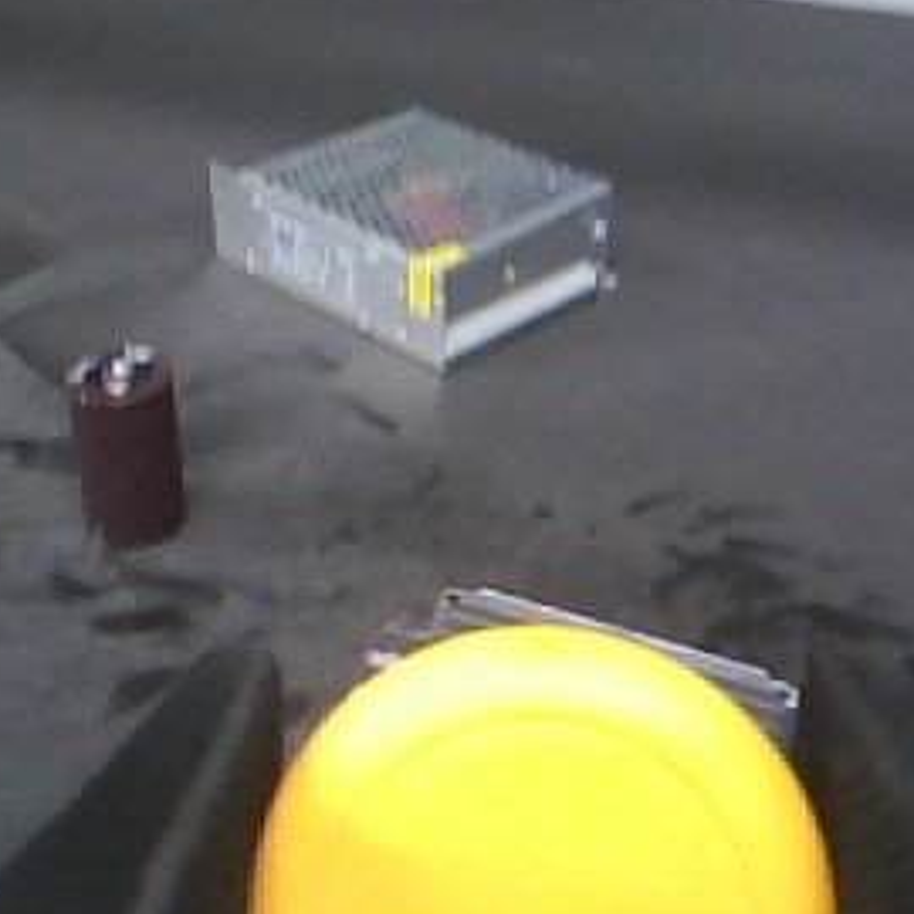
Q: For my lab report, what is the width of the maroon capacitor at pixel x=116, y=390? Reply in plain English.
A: The width of the maroon capacitor at pixel x=116, y=390 is 2.7 cm.
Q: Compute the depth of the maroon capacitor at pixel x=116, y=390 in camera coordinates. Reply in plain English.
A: Measured from the camera, the maroon capacitor at pixel x=116, y=390 is 47.5 cm away.
